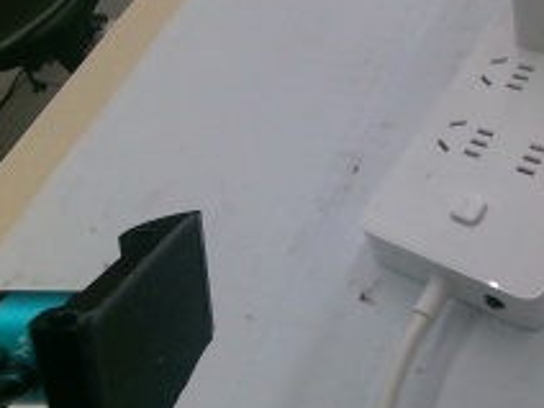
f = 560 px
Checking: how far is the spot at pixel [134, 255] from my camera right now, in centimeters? 9 cm
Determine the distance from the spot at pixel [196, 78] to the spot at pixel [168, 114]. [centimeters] 3 cm
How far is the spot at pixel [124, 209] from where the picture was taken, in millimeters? 353 mm
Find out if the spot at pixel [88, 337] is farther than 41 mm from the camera Yes
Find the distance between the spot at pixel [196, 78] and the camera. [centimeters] 40 cm
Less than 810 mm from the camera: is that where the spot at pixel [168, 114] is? Yes
